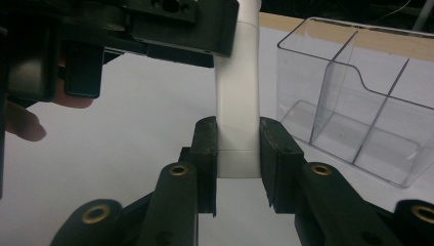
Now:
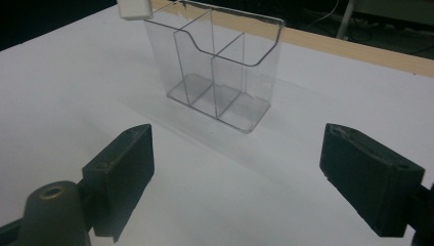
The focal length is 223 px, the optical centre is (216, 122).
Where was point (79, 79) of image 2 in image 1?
[169, 104]
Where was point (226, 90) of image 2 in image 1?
[393, 139]
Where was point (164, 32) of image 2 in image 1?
[309, 63]
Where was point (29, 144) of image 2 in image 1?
[132, 183]
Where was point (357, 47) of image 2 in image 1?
out of view
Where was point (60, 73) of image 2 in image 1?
[148, 96]
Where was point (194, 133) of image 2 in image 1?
hidden
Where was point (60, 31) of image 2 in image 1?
hidden
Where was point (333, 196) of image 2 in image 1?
out of view
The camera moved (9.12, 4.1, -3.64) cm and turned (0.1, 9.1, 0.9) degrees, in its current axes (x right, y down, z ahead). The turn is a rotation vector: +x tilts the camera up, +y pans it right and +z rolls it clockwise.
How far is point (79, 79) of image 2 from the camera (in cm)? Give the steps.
Match in image 1: (169, 104)
Lens distortion: small
Corrected for the turn = (169, 104) rotated by (-0.1, -9.1, -0.9) degrees = (130, 105)
Disparity in x = 130 - 79 = 51 px
Pixels from centre = 130 - 216 = -86 px
Depth = (focal length * move right - pixels from centre * move ahead) / disparity = (223 * 9.12 - (-86) * (-3.64)) / 51 = (2033.76 - 313.04) / 51 = 1720.72 / 51 = 33.7 cm
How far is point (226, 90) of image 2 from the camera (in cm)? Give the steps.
Match in image 1: (393, 139)
Lens distortion: small
Corrected for the turn = (393, 139) rotated by (-0.1, -9.1, -0.9) degrees = (342, 135)
Disparity in x = 342 - 226 = 116 px
Pixels from centre = 342 - 216 = 126 px
Depth = (focal length * move right - pixels from centre * move ahead) / disparity = (223 * 9.12 - 126 * (-3.64)) / 116 = (2033.76 - (-458.64)) / 116 = 2492.4 / 116 = 21.5 cm
